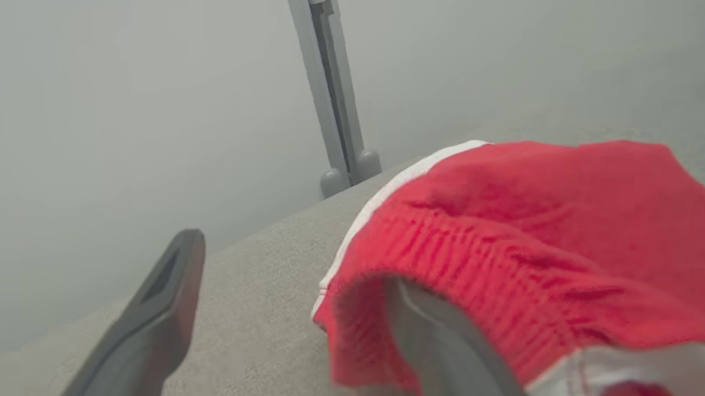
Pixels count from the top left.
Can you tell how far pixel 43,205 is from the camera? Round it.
51 centimetres
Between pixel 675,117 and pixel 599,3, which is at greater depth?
pixel 599,3
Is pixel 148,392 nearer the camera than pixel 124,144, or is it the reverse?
pixel 148,392
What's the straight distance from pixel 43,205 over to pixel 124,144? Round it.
13 centimetres
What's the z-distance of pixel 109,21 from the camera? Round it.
47 centimetres
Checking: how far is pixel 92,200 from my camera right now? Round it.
54 centimetres
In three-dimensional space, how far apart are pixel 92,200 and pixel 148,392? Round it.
57 centimetres
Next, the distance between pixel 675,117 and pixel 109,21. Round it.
58 centimetres
